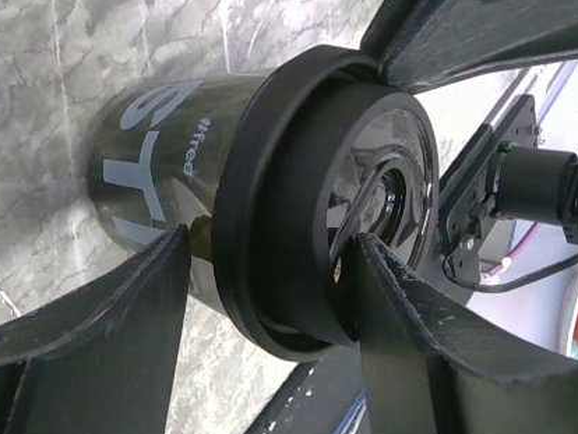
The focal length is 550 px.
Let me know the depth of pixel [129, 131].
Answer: That's 175 mm.
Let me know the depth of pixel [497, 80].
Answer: That's 469 mm.
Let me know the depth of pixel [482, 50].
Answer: That's 146 mm.
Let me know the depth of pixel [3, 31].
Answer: That's 166 mm.
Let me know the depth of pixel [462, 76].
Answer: That's 152 mm.
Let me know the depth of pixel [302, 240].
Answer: That's 123 mm.
